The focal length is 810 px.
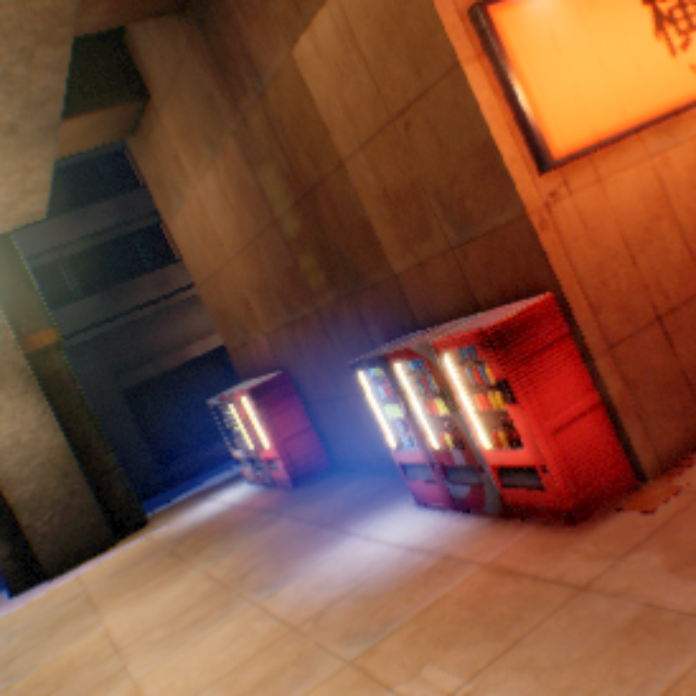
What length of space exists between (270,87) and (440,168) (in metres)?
3.67

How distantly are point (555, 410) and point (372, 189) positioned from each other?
3748 mm

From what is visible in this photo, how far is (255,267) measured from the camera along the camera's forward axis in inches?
573

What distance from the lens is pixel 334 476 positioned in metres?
14.7

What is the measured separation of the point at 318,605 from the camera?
8.72 meters

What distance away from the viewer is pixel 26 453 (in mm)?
18136

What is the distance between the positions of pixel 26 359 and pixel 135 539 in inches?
178

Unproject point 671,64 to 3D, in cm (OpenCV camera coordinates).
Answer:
(338, -295, 800)

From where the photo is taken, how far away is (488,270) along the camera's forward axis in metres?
8.32

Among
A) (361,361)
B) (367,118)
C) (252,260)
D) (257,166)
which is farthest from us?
(252,260)

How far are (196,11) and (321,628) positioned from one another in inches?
344

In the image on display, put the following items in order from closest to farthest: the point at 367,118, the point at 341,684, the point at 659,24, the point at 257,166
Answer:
the point at 341,684 → the point at 659,24 → the point at 367,118 → the point at 257,166

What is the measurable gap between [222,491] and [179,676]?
33.5 ft

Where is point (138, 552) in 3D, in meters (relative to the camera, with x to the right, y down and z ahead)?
(-3.95, 3.92, 16.51)

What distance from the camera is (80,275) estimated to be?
100 ft

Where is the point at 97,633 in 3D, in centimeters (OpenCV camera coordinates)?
(-341, 396, 1200)

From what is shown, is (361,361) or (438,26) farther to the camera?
(361,361)

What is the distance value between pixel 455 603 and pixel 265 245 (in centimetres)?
796

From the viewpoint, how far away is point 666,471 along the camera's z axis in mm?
7553

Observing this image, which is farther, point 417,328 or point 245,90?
point 245,90

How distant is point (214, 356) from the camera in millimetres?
34622

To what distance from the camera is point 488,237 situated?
807cm

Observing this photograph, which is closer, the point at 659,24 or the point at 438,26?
the point at 438,26
